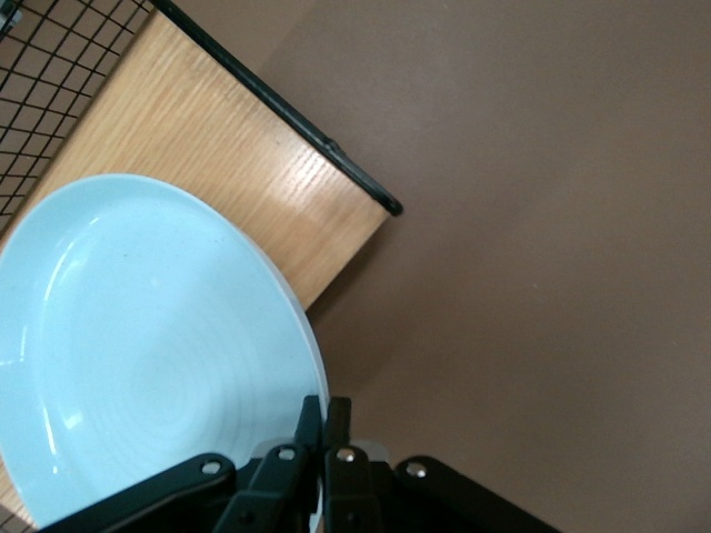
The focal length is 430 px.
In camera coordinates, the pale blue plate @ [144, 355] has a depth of 191 millimetres.
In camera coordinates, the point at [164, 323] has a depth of 184 millimetres.
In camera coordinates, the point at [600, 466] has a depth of 408 millimetres.
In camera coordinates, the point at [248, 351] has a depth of 172 millimetres.
